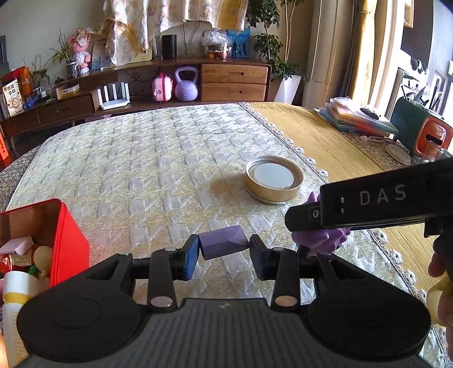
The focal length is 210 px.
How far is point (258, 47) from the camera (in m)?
1.45
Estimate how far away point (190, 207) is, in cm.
24.3
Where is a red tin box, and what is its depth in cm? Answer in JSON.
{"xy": [66, 235], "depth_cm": 14.0}
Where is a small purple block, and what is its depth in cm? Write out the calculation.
Position in the image: (222, 245)
Edge pixels: (220, 228), (226, 255)
Size in pixels = √((226 - 220)² + (255 - 228)²) = 28 px
Physical size ≈ 1.9 cm
Distance = focal length · physical size / size in pixels = 210 · 1.9 / 28 = 14.2 cm
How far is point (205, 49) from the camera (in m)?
1.39
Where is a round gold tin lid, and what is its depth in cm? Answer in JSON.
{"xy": [273, 184], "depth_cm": 25.3}
